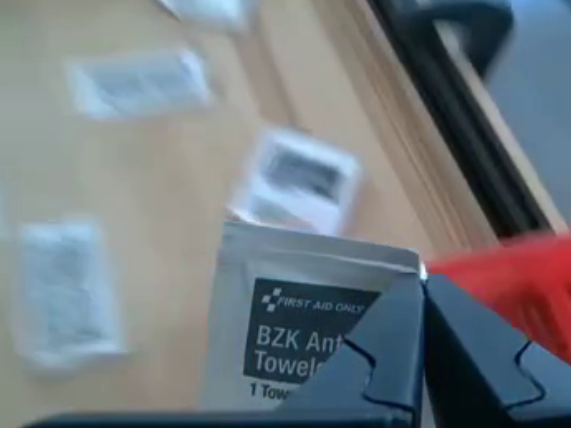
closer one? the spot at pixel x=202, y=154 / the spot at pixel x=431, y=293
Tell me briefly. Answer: That would be the spot at pixel x=431, y=293.
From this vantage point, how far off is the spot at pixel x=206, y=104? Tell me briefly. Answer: Around 28.2 cm.
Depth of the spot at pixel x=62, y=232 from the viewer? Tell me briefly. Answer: 24.6 cm from the camera.
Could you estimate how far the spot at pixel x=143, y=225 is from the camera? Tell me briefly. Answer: 25.1 cm from the camera.
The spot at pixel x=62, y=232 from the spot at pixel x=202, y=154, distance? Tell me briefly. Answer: Around 7.0 cm.
